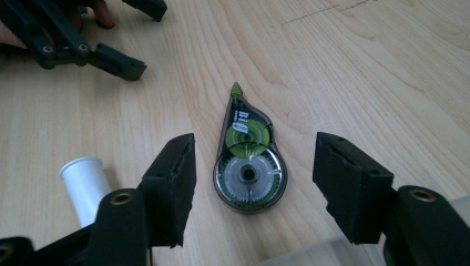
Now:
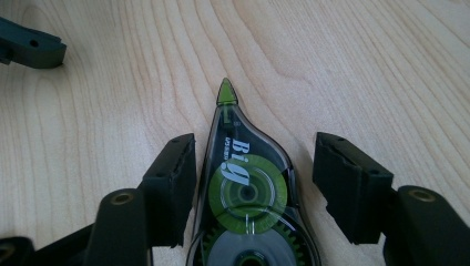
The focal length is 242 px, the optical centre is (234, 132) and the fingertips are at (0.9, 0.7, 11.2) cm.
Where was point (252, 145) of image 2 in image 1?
[249, 114]
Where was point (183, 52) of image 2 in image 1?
[211, 71]
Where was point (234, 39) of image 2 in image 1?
[241, 63]
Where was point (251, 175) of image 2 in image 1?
[249, 128]
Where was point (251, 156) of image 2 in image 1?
[249, 119]
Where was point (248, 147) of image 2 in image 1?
[248, 115]
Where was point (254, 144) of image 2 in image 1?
[251, 114]
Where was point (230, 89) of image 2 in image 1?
[238, 87]
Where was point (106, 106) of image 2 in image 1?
[166, 101]
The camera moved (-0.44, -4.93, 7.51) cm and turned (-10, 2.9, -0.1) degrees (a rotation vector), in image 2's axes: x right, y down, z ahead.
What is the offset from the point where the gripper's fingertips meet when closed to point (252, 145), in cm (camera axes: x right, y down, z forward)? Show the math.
Match in image 1: (249, 114)
Lens distortion: small
With the camera's turn undone = (249, 114) rotated by (10, -2.9, 0.1) degrees = (237, 71)
Shift in y = 71 - 145 = -74 px
Pixels from centre = 71 - 132 = -61 px
Depth = (focal length × move down - pixels from centre × move ahead) / shift = (242 × (-4.93) - (-61) × 7.51) / (-74) = (-1193.06 - (-458.11)) / (-74) = -734.95 / (-74) = 9.9 cm
Right of the camera = (x - centre x) × depth / focal length = (252 - 234) × 9.9 / 242 = 0.7 cm
Down from the camera = (y - centre y) × depth / focal length = (145 - 132) × 9.9 / 242 = 0.5 cm
Offset = (right, down, depth) - fingertips = (0.7, 0.5, 9.9) - (0.9, 0.7, 11.2) = (-0.2, -0.2, -1.3) cm
Between the fingers? yes
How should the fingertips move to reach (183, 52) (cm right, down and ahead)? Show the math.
Match in image 1: (211, 71)
Lens distortion: small
With the camera's turn undone = (211, 71) rotated by (10, -2.9, 0.1) degrees = (197, 23)
Shift in y = 23 - 52 = -29 px
Pixels from centre = 23 - 132 = -109 px
Depth = (focal length × move down - pixels from centre × move ahead) / shift = (242 × (-4.93) - (-109) × 7.51) / (-29) = (-1193.06 - (-818.59)) / (-29) = -374.47 / (-29) = 12.9 cm
Right of the camera = (x - centre x) × depth / focal length = (183 - 234) × 12.9 / 242 = -2.7 cm
Down from the camera = (y - centre y) × depth / focal length = (52 - 132) × 12.9 / 242 = -4.3 cm
Offset = (right, down, depth) - fingertips = (-2.7, -4.3, 12.9) - (0.9, 0.7, 11.2) = (-3.6, -5.0, 1.7) cm
Between the fingers? no
